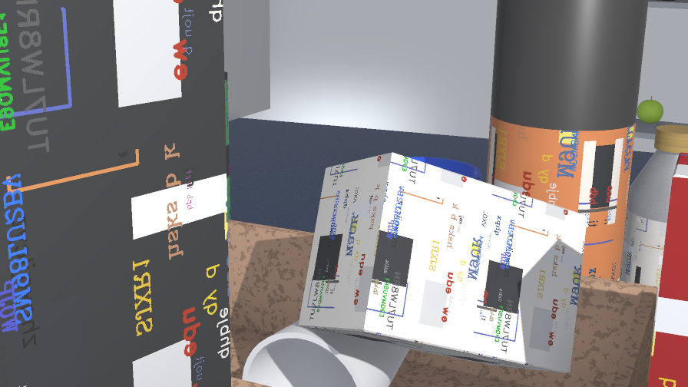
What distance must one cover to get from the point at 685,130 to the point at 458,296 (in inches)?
10.03

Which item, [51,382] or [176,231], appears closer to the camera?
[51,382]

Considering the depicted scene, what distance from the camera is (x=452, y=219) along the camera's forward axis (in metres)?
0.434

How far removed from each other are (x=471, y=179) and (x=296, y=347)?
0.463 ft

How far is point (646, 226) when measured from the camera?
60.1cm

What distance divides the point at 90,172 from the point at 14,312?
44 millimetres

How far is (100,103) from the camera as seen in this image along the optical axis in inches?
10.25

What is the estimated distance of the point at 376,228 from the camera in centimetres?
41.4

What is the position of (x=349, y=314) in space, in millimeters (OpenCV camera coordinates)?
(3, 55, 416)

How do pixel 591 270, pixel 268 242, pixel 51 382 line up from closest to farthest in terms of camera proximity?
pixel 51 382, pixel 591 270, pixel 268 242

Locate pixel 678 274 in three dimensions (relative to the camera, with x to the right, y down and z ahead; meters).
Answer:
(0.126, 0.030, 0.342)

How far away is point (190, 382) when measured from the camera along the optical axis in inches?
12.22

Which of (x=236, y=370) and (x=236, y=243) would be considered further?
(x=236, y=243)

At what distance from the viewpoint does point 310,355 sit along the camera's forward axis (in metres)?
0.515

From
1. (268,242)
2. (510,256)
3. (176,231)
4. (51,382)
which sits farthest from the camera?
(268,242)

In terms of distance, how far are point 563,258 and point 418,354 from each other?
135 millimetres

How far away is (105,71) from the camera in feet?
0.852

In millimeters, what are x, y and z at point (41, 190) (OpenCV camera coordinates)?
(-83, -1, 250)

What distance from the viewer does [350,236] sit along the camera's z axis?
43.3 centimetres

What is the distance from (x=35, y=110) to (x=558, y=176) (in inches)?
13.96

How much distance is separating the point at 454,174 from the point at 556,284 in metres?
0.083

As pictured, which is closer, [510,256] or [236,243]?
[510,256]

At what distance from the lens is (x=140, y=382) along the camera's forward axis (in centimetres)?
29.3
